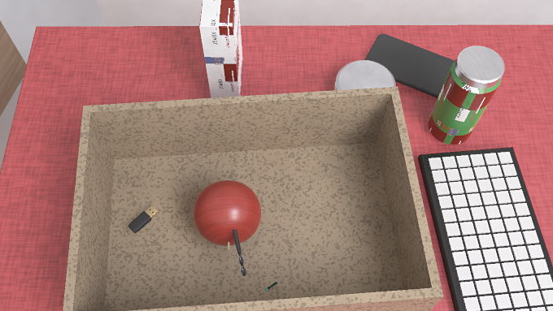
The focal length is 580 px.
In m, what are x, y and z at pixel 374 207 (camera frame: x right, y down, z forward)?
(0.128, 0.068, 0.760)

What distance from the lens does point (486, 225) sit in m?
0.733

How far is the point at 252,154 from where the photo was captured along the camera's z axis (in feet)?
2.616

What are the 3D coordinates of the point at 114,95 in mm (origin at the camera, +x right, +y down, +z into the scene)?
(-236, -88, 848)

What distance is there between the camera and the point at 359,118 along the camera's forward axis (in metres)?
0.749

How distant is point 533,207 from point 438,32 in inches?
12.23

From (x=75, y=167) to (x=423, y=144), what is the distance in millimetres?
479

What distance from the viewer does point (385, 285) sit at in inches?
27.92

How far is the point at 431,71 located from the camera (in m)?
0.861

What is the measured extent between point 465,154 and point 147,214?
0.430 metres

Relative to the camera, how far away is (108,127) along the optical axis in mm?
722

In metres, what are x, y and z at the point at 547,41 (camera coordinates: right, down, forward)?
(0.420, -0.177, 0.902)

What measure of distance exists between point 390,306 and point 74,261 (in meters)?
0.331

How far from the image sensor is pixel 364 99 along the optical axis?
712 mm

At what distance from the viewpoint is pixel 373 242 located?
28.98 inches

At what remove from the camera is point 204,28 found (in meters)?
0.698

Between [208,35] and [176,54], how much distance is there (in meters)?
0.190

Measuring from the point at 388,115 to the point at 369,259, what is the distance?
0.181 meters
